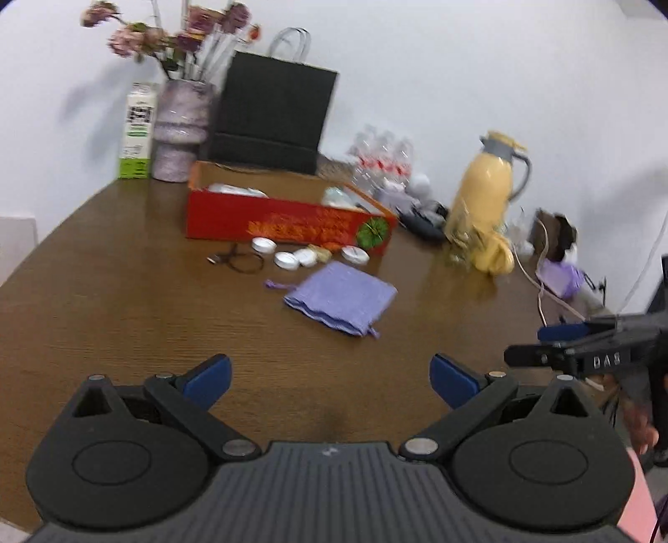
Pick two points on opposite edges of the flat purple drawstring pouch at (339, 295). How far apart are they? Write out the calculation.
Real size ≈ 9.9 cm
Edge pixels: (305, 279), (381, 315)
Apparent size = √((381 − 305)² + (315 − 279)²) = 84 px
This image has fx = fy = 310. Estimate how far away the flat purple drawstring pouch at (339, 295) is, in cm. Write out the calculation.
Distance from the camera = focal length × real size ÷ apparent size = 310 × 9.9 ÷ 84 = 36.5 cm
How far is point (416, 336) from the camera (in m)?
0.33
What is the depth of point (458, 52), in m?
0.73
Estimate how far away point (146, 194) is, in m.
0.52
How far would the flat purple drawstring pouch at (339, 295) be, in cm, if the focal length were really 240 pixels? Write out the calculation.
Distance from the camera = focal length × real size ÷ apparent size = 240 × 9.9 ÷ 84 = 28.3 cm
